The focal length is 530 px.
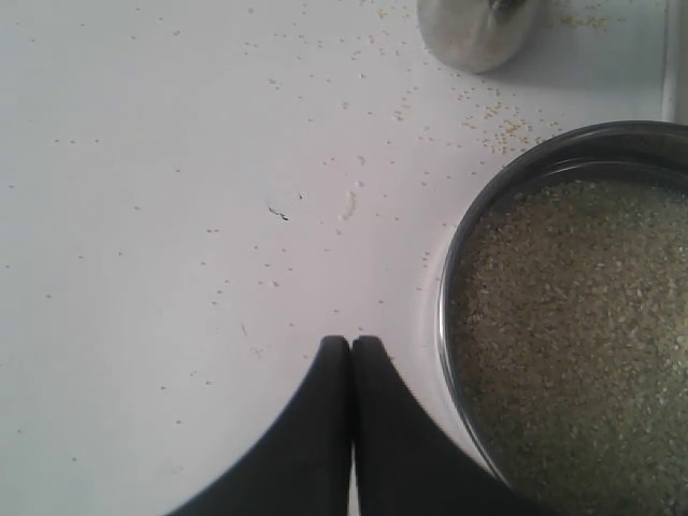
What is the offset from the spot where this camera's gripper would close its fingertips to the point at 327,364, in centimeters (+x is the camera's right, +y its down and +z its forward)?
(-0.4, -0.7, -1.9)

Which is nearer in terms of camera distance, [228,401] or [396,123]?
[228,401]

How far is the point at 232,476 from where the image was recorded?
0.221ft

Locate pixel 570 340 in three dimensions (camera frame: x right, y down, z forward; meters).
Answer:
(0.120, 0.056, 0.282)

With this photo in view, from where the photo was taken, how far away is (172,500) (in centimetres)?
27.6

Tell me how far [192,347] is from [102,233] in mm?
90

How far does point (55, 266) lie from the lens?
0.314 metres

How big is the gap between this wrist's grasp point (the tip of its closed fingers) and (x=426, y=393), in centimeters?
18.0

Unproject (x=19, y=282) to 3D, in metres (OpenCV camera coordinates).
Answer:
(-0.188, 0.028, 0.312)

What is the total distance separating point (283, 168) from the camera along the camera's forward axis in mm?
329

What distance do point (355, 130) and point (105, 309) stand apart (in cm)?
18.2

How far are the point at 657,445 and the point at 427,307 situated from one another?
0.430ft

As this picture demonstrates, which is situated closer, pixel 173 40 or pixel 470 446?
pixel 470 446

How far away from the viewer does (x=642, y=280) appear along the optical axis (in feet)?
0.951

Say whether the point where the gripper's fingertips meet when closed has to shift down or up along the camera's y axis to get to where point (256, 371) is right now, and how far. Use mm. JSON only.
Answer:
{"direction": "down", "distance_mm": 44}

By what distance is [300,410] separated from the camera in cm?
8.5

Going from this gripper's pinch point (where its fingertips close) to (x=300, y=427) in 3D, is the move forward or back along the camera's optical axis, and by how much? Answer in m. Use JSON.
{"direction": "back", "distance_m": 0.040}

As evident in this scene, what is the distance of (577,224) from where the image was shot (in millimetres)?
300

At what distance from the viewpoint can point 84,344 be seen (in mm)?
300

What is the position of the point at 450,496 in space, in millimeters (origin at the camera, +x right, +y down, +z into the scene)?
(13, 30, 62)

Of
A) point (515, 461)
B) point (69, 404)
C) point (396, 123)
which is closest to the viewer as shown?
point (515, 461)

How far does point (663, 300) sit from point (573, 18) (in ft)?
0.620

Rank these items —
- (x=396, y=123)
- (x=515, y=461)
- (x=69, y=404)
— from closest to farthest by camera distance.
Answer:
(x=515, y=461)
(x=69, y=404)
(x=396, y=123)

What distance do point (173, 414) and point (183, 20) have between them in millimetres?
255

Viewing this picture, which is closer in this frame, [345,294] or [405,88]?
[345,294]

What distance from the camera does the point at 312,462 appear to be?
7.0cm
